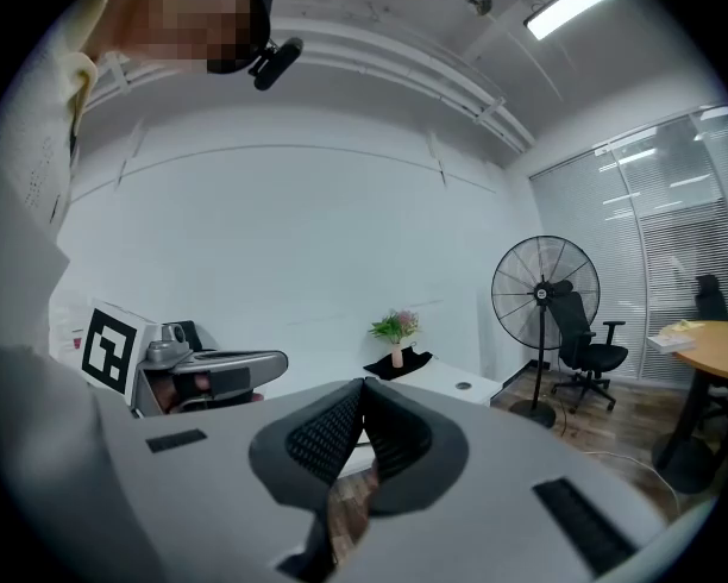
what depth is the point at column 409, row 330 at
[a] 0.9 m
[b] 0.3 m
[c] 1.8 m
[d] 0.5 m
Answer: a
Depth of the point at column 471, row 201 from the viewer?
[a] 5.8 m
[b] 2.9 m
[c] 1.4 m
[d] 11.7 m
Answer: c
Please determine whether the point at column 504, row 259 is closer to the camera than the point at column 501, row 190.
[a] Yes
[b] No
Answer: a
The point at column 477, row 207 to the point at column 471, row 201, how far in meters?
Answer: 0.1 m
